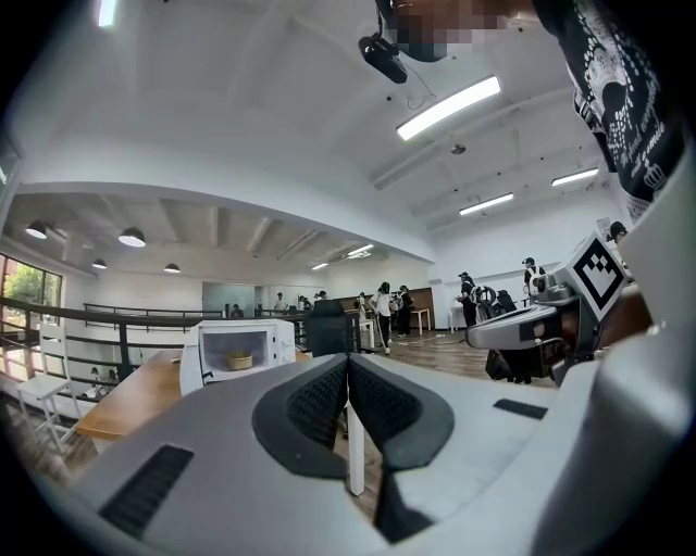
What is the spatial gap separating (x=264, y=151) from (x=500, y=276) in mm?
5494

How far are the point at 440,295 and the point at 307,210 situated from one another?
438.5 centimetres

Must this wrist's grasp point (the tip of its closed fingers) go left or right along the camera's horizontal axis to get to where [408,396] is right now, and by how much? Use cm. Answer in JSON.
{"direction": "right", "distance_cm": 1.9}

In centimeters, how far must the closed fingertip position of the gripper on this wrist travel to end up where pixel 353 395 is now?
3.2

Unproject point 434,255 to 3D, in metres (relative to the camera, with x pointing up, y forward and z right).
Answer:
(0.556, 4.593, 2.615)

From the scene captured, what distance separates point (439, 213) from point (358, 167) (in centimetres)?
259.8

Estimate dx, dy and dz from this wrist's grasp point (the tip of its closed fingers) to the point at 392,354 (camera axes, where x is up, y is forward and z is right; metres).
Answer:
(-1.551, 2.895, 0.872)

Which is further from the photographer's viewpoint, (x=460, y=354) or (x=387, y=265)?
(x=387, y=265)

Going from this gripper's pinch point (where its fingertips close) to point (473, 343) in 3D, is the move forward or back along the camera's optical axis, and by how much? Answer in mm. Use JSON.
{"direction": "forward", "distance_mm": 47}

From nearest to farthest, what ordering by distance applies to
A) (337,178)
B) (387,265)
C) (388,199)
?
(337,178) → (388,199) → (387,265)

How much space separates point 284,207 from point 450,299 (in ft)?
15.462

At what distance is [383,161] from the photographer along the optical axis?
2756mm

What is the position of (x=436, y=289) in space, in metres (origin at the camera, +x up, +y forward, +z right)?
(-0.463, 4.576, 2.678)

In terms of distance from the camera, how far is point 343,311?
1.726 metres

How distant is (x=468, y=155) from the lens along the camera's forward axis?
2256mm

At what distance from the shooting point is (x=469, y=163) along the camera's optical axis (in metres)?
2.411

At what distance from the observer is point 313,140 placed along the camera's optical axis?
2254 mm

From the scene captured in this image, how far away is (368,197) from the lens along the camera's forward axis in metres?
2.905

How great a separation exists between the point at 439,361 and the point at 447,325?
92.80 inches

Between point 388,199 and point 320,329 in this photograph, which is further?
point 388,199

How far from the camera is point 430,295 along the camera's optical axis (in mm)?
4801

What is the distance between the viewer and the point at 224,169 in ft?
4.329

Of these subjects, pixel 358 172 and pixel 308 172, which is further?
pixel 358 172

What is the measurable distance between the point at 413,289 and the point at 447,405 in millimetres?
5499

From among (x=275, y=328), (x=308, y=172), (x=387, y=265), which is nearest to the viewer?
(x=275, y=328)

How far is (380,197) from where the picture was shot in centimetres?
317.1

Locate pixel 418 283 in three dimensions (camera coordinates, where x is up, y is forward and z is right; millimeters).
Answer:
(-318, 5014, 2259)
